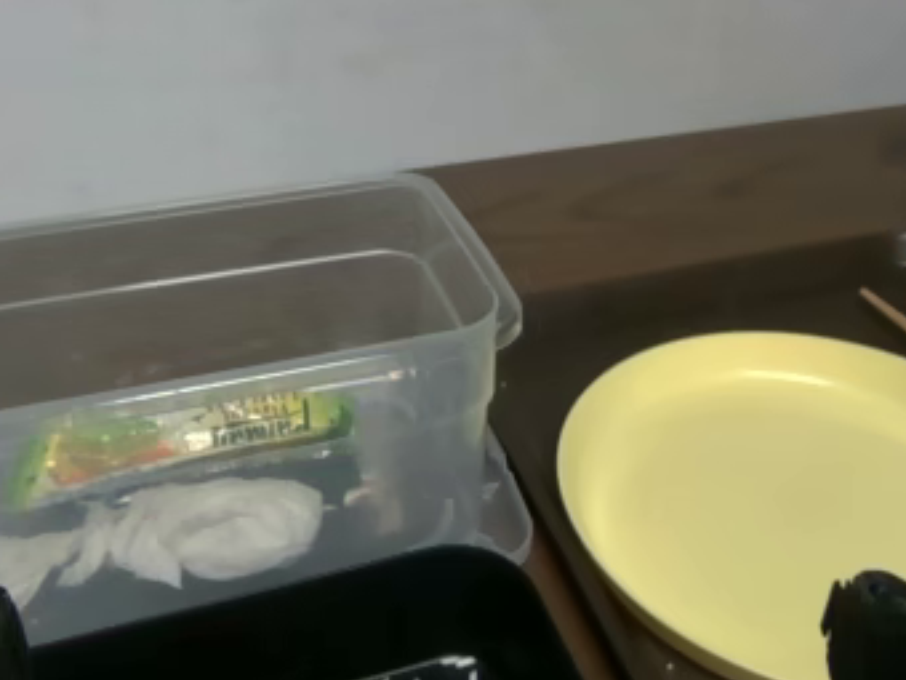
Q1. What's the left-right separation from the fingertips to the plate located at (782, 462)? Roughly is fine.
A1. Right by 144 millimeters

Q2. How far in the gripper's pointing direction does the plate lie beyond the fingertips? Roughly is fine.
A2. Approximately 212 millimeters

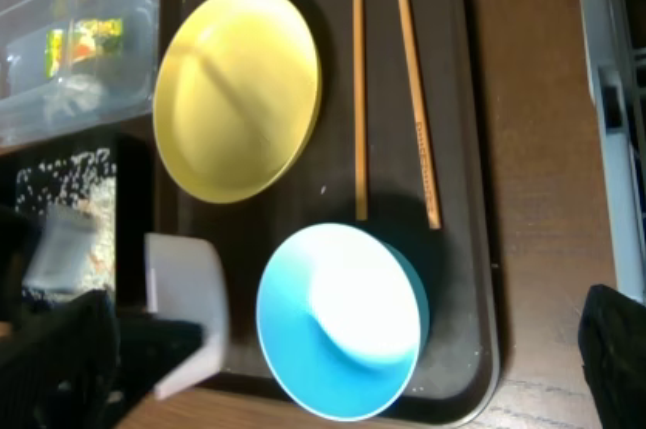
Q3. How far in the gripper's pointing direction does the light-blue bowl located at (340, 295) lie beyond the fingertips? Roughly is fine.
A3. Approximately 212 millimeters

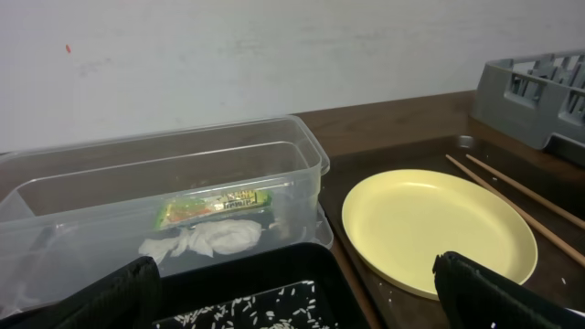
Q4. How far in the gripper's pointing direction does the plate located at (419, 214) lie beyond the fingertips? Roughly is fine.
A4. Approximately 212 millimeters

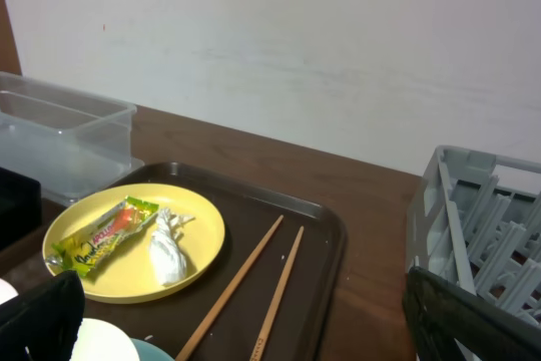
Q5. How far in the gripper's pointing direction does the plate located at (120, 282) lie beyond the fingertips? Roughly is fine.
A5. Approximately 166 millimeters

